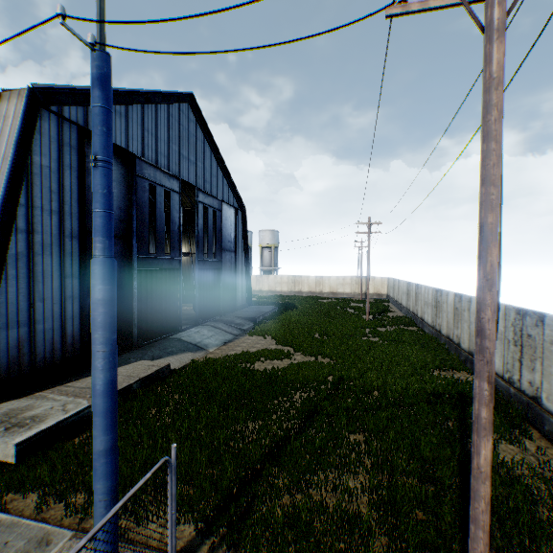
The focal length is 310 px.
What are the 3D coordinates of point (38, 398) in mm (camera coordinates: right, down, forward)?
(-8066, 4141, 10408)

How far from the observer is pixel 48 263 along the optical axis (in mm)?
12115

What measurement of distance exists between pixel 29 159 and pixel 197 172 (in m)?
13.4

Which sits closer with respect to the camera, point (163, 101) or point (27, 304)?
point (27, 304)

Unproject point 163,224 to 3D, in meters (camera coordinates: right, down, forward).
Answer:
(-7.07, -3.22, 19.22)

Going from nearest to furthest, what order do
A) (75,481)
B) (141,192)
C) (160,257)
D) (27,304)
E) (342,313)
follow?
(75,481) → (27,304) → (141,192) → (160,257) → (342,313)

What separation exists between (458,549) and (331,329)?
18.6m

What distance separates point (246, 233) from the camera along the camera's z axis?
34096 millimetres

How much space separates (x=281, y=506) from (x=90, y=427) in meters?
6.74

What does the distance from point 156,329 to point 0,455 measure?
1090 cm

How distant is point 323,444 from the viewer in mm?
8472

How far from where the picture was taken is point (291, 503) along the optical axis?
253 inches

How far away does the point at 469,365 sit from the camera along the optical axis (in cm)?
1532

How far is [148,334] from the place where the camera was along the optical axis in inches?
706

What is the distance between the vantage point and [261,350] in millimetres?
18478

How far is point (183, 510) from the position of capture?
6.51m

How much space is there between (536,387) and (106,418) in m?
12.2

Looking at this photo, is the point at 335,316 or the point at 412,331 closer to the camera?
the point at 412,331

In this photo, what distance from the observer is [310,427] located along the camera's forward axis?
9.74 metres

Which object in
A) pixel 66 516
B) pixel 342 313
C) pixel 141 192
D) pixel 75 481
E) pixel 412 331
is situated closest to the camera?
pixel 66 516

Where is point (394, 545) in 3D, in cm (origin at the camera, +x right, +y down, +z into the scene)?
(221, 504, 571)

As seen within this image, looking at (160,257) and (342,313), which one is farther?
(342,313)

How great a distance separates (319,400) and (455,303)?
1094 cm
